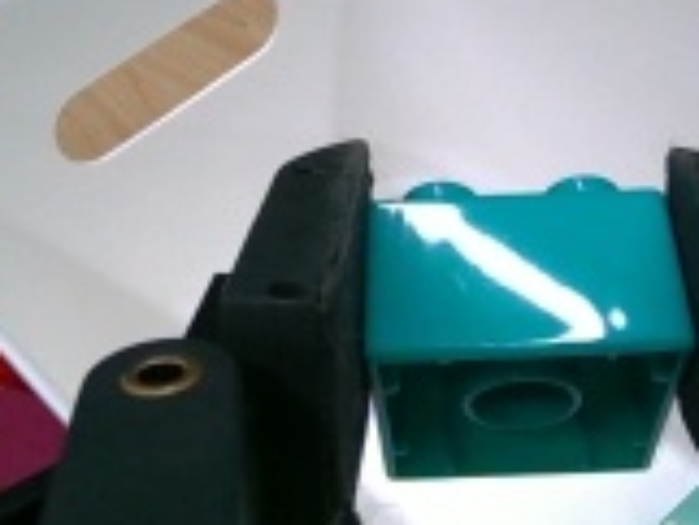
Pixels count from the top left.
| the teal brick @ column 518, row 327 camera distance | 9.3 cm |
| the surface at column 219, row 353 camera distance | 7.4 cm |
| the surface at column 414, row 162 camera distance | 36.7 cm |
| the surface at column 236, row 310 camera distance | 7.5 cm |
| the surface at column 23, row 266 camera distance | 27.8 cm |
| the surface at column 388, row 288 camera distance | 9.6 cm |
